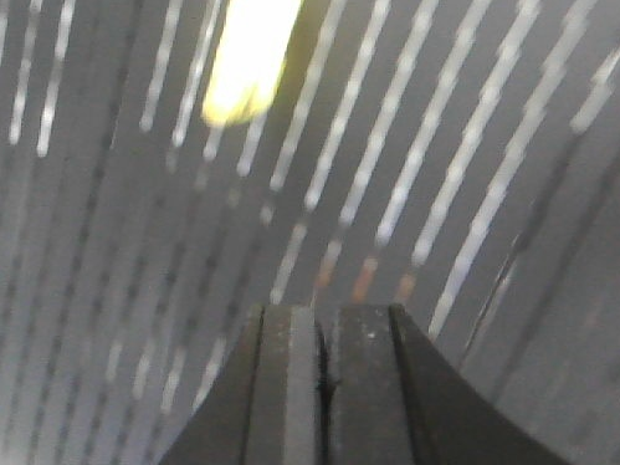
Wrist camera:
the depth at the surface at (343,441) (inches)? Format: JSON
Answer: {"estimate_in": 3}
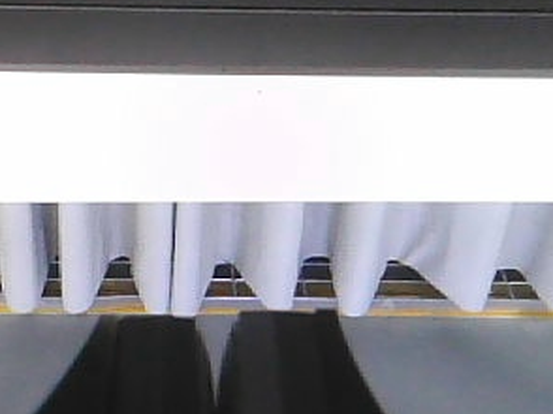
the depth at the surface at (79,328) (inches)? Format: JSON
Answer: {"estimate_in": 51}
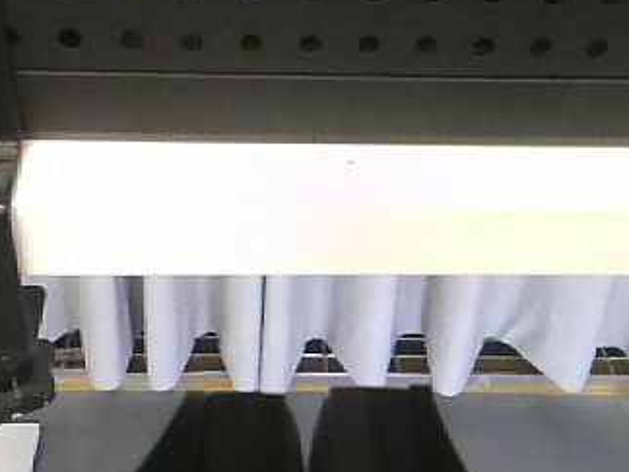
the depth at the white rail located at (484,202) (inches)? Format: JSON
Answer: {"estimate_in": 11}
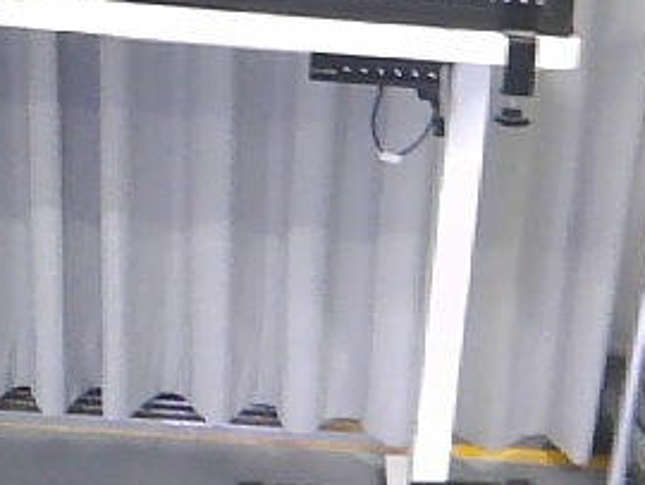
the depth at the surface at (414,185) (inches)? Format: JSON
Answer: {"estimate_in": 75}
